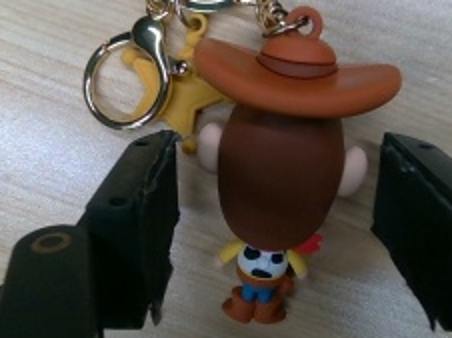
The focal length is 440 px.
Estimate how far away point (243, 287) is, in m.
0.11
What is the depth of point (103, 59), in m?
0.11
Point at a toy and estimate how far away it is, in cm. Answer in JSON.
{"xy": [281, 163], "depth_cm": 7.6}
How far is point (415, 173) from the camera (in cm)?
7.7
